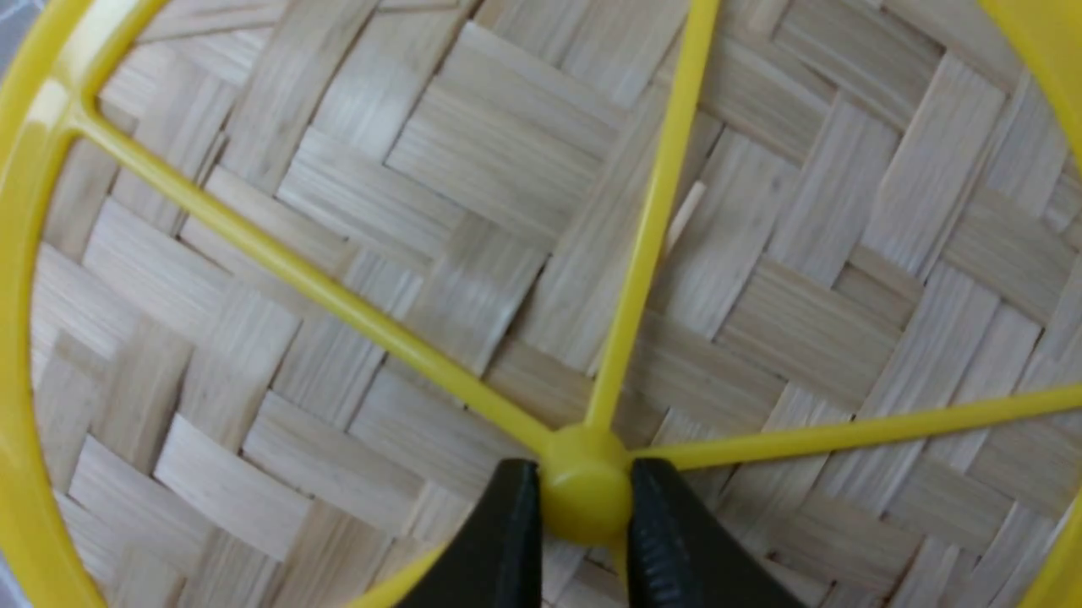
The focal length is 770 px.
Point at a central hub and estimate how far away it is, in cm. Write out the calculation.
Position in the image: (584, 461)
Endpoints: (584, 426), (587, 544)
Size in the image = √((587 - 584)² + (544 - 426)²) = 118 px
Actual size ≈ 1.7 cm
Depth = focal length × actual size / size in the image = 770 × 1.7 / 118 = 11.1 cm
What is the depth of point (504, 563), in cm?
8.5
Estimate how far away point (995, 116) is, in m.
0.120
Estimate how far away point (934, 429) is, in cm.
12.2
